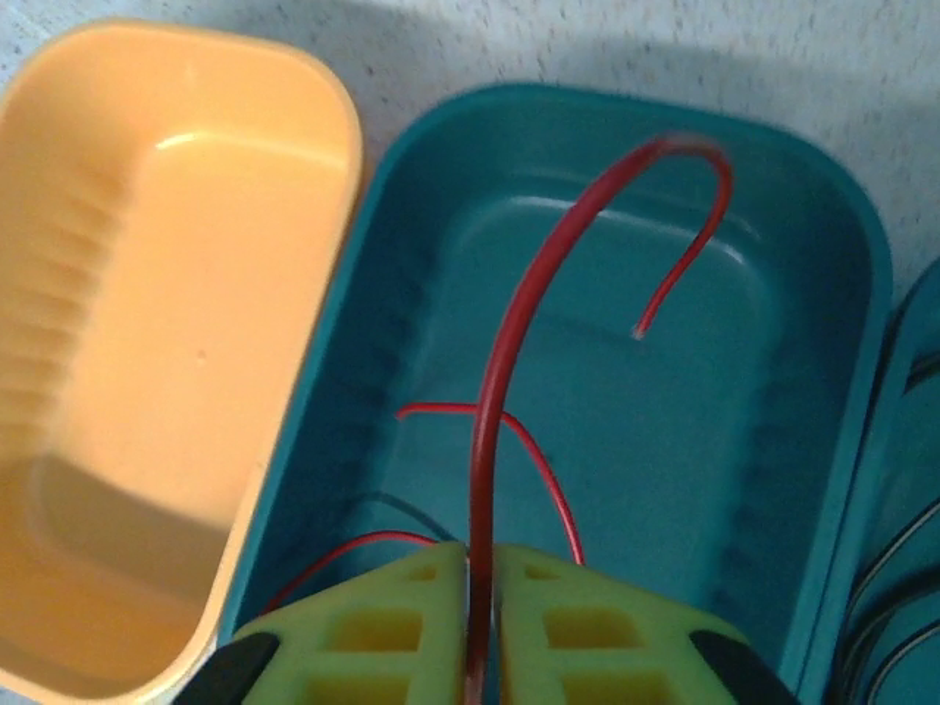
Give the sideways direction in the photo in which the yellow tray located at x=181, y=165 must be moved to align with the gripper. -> right
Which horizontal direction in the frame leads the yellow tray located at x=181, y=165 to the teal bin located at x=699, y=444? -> right
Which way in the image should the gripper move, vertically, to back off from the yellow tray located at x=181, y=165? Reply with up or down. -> down
